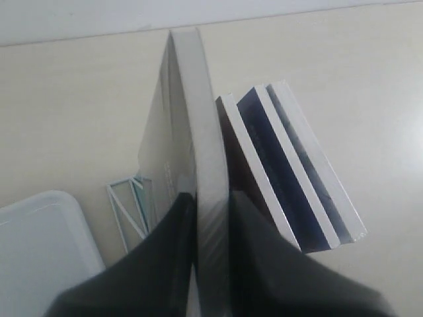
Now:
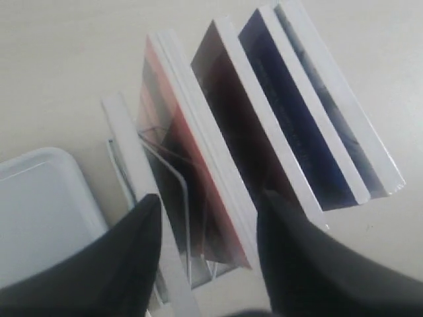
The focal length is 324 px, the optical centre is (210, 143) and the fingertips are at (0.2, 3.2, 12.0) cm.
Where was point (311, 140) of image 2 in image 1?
[293, 193]
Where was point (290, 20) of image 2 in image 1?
[278, 97]
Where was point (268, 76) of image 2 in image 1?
[259, 140]
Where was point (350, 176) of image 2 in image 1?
[324, 226]
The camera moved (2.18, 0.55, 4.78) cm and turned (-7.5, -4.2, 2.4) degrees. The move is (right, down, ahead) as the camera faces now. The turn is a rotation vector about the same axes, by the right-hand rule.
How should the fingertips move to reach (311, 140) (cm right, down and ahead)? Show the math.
In image 1: (293, 193)
Lens distortion: small
Corrected for the turn = (293, 193) rotated by (7.5, 4.2, -2.4) degrees = (319, 147)
Shift in x = 319 - 311 = 8 px, too small to triangulate
Estimated depth ≈ 20.9 cm
Right of the camera = (x - centre x) * depth / focal length = (311 - 210) * 20.9 / 324 = 6.5 cm
Down from the camera = (y - centre y) * depth / focal length = (140 - 143) * 20.9 / 324 = -0.2 cm
From the fingertips = (right, down, depth) - fingertips = (6.5, -0.2, 20.9) - (0.2, 3.2, 12.0) = (6.3, -3.4, 8.9) cm
Between the fingers? no
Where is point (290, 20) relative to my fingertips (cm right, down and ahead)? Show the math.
In image 1: (278, 97)
Lens distortion: small
Corrected for the turn = (278, 97) rotated by (7.5, 4.2, -2.4) degrees = (303, 48)
Shift in y = 48 - 20 = 28 px
Pixels from centre = 48 - 143 = -95 px
Depth = (focal length * move down - pixels from centre * move ahead) / shift = (324 * 0.55 - (-95) * 4.78) / 28 = (178.2 - (-454.1)) / 28 = 632.3 / 28 = 22.6 cm
Right of the camera = (x - centre x) * depth / focal length = (290 - 210) * 22.6 / 324 = 5.6 cm
Down from the camera = (y - centre y) * depth / focal length = (20 - 143) * 22.6 / 324 = -8.6 cm
From the fingertips = (right, down, depth) - fingertips = (5.6, -8.6, 22.6) - (0.2, 3.2, 12.0) = (5.4, -11.8, 10.6) cm
Between the fingers? no
